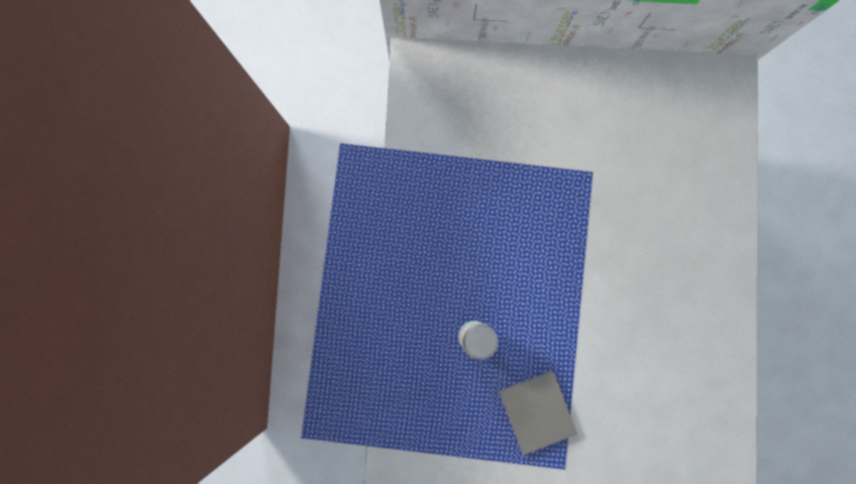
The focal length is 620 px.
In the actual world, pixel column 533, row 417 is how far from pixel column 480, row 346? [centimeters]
19
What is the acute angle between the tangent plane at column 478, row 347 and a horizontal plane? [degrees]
0
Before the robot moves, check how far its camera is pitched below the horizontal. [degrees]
85
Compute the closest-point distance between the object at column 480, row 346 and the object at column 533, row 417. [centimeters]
7
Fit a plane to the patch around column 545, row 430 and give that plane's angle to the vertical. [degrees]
90
